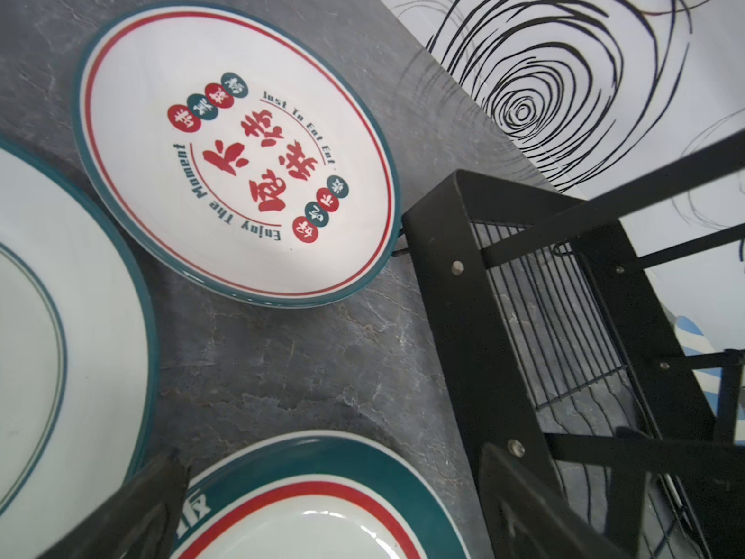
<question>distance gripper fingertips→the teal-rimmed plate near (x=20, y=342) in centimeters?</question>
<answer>13</answer>
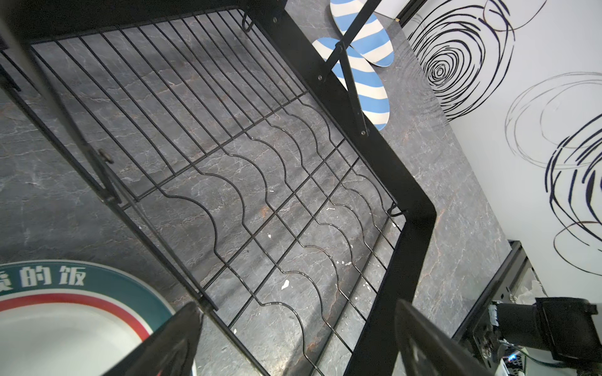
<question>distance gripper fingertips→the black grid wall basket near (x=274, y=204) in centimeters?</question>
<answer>17</answer>
